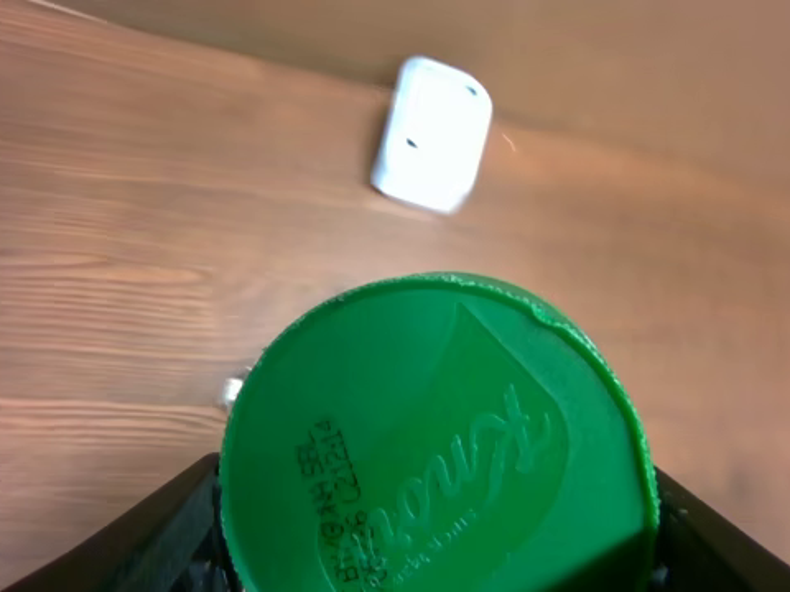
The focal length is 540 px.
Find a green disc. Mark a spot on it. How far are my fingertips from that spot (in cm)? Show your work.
Where the fingertips would meet: pixel (419, 487), depth ≈ 9.5 cm
Green disc: pixel (435, 469), depth ≈ 7.9 cm
Forward = object depth − fingertip depth = 7.9 − 9.5 = -1.6 cm
Right of the fingertips ≈ 0.2 cm
Down from the fingertips ≈ -0.8 cm
Total distance = √(forward² + right² + down²) = √((-1.6)² + 0.2² + (-0.8)²) = 1.8 cm
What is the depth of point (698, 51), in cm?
57.0
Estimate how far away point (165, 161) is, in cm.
51.5
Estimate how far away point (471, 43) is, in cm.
56.7
